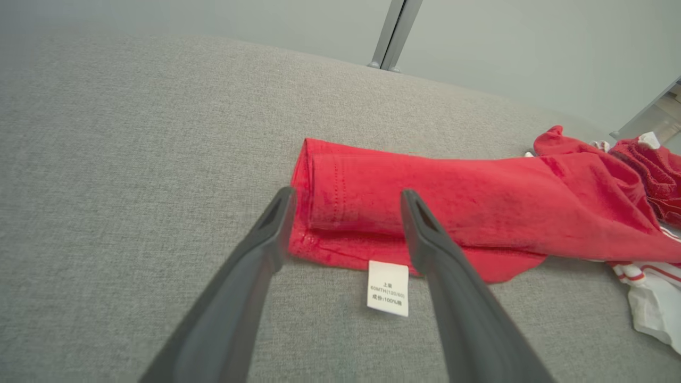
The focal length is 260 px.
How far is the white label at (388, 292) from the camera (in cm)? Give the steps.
Real size ≈ 2.9 cm
Edge pixels: (387, 312), (390, 263)
Apparent size = √((390 - 387)² + (312 - 263)²) = 49 px
Depth = focal length · real size / apparent size = 260 · 2.9 / 49 = 15.4 cm
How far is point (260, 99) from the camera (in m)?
0.254
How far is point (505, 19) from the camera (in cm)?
67.5
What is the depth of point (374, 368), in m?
0.141
